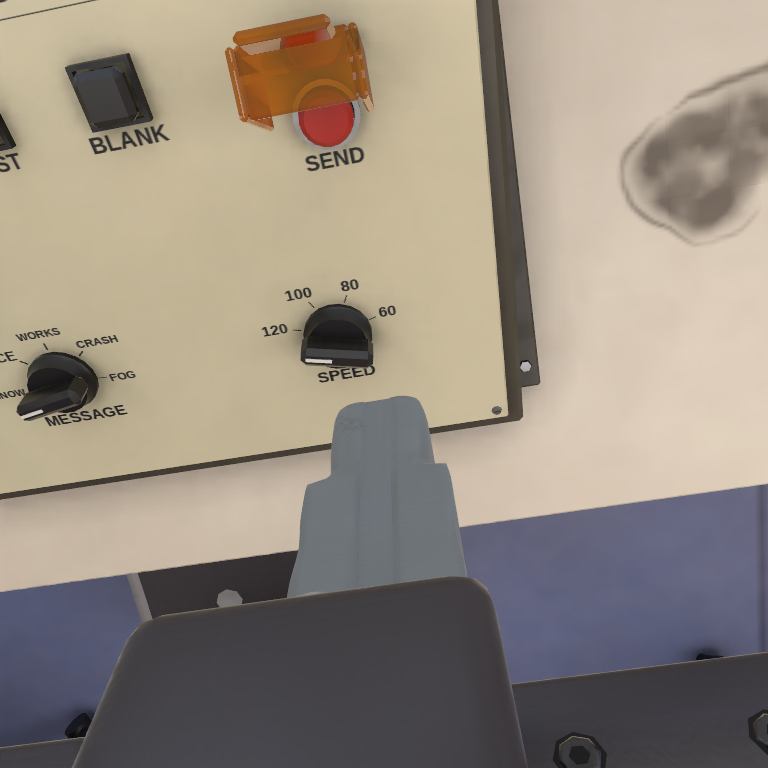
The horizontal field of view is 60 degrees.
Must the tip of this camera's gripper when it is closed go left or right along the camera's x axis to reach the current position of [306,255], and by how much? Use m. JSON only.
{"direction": "left", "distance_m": 0.041}

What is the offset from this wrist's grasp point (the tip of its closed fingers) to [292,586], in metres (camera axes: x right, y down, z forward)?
(-0.015, 0.016, -0.056)

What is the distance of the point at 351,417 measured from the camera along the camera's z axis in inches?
5.68

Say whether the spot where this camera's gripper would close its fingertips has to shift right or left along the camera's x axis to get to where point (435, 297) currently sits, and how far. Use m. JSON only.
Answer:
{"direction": "right", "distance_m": 0.027}

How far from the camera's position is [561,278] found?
421mm

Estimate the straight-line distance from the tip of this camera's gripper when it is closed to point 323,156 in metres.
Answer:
0.194

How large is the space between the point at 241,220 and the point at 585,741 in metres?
0.299

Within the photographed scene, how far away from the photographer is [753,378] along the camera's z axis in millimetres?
437

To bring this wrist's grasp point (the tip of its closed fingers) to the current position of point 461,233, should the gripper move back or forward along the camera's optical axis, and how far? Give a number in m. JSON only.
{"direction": "forward", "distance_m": 0.174}

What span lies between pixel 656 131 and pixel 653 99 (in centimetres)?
1.8

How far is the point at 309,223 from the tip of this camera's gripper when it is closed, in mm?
197

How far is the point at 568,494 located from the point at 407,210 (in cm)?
24.7

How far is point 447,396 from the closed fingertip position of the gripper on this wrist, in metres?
0.240

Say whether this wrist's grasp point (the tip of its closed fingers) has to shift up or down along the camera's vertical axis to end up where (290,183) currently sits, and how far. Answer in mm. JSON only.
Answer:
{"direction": "up", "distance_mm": 111}

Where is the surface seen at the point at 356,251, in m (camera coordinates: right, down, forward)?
(-0.014, -0.068, 0.336)

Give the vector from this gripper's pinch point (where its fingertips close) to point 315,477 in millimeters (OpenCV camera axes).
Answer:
(-50, 51, 310)

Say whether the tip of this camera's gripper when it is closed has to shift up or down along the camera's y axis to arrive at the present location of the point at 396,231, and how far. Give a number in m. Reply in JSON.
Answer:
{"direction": "up", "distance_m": 0.092}

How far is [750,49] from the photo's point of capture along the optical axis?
379 mm

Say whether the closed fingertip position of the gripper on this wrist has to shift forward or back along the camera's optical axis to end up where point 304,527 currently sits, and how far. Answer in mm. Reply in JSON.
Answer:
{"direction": "back", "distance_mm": 44}

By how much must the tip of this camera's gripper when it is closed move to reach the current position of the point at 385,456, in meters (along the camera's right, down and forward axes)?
(-0.001, -0.001, -0.028)
